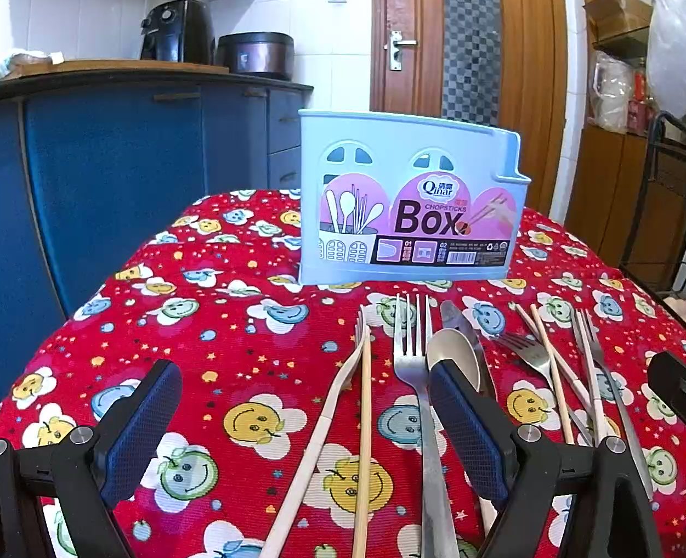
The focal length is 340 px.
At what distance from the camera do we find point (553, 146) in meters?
1.189

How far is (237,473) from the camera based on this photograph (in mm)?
121

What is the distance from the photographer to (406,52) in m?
1.143

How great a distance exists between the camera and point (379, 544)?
0.100 metres

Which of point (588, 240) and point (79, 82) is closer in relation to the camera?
point (79, 82)

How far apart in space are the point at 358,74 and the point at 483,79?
1.749 feet

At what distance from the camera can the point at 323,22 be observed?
1.156 metres

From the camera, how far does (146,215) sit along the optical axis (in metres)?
0.591

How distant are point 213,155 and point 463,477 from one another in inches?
33.87

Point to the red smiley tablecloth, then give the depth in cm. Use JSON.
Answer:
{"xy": [227, 333], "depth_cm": 19.5}

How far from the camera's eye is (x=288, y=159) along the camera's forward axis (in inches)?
50.64

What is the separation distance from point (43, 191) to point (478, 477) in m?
0.570

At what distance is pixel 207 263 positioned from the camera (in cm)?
29.8

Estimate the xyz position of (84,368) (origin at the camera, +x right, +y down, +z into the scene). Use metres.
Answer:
(-0.152, 0.055, 0.154)

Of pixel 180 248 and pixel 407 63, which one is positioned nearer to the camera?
pixel 180 248

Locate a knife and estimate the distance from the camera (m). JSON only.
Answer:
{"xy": [460, 320], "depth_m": 0.216}

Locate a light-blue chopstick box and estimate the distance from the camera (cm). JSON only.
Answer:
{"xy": [411, 202], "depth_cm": 23.6}

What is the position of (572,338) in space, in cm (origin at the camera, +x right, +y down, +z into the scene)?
(17.9, 4.6, 21.7)

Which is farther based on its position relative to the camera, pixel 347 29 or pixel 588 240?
pixel 347 29

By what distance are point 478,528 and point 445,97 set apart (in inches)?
56.77
